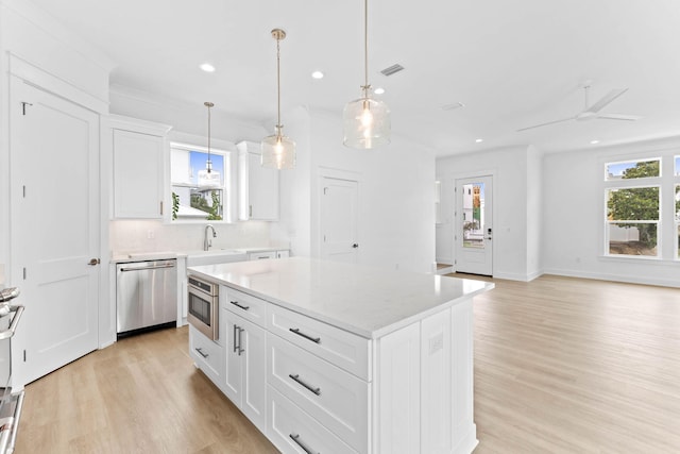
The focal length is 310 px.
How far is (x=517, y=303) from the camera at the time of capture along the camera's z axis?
4.92 metres

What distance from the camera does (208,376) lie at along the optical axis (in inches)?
97.3

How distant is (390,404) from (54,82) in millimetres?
3584

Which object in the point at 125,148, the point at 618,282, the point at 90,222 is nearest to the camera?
the point at 90,222

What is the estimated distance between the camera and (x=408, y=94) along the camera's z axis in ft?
13.3

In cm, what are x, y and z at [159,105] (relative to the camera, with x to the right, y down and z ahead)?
(-244, -164, 420)

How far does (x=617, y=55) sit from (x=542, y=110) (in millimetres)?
1553

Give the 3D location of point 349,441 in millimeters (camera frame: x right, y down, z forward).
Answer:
(37, 870, 1259)

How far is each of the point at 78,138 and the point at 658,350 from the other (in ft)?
19.7

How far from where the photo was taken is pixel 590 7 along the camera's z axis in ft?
7.86

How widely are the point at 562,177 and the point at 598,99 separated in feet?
12.3

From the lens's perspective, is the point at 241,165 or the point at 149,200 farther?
the point at 241,165

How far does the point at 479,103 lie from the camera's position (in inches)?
173

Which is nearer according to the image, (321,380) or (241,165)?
(321,380)

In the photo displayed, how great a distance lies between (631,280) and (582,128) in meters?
3.58

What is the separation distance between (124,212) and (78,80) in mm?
1396

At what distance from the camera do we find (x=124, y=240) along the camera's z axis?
3.90 meters

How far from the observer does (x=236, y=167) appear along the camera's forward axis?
4836 mm

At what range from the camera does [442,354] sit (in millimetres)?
1524

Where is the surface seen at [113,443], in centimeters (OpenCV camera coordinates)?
(-133, 127, 181)

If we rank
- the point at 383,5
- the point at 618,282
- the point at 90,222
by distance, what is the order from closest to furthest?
the point at 383,5 < the point at 90,222 < the point at 618,282

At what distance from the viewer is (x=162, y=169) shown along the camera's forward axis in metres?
3.91

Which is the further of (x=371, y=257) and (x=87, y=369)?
(x=371, y=257)
